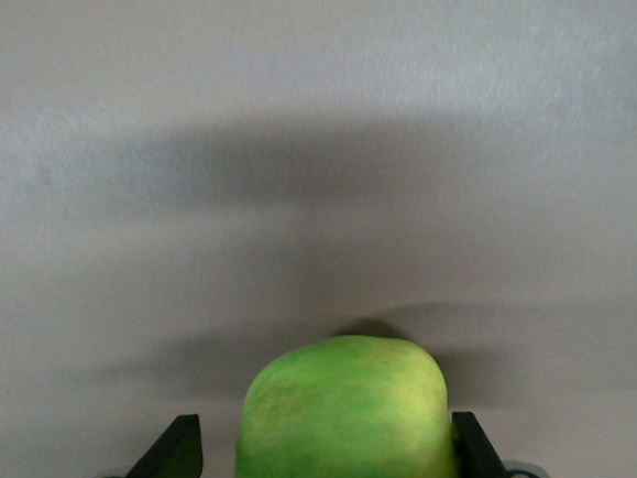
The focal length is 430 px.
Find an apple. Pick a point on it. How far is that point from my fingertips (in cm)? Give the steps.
Where the fingertips would meet: pixel (326, 421), depth ≈ 16.4 cm
Apple: pixel (346, 446), depth ≈ 12.0 cm
Ahead = object depth - fingertip depth = 12.0 - 16.4 = -4.4 cm
Right of the fingertips ≈ 0.8 cm
Down from the fingertips ≈ -0.9 cm
Distance = √(ahead² + right² + down²) = √((-4.4)² + 0.8² + (-0.9)²) = 4.6 cm
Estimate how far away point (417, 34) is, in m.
0.14
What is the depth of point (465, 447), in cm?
12.7
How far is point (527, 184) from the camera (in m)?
0.15
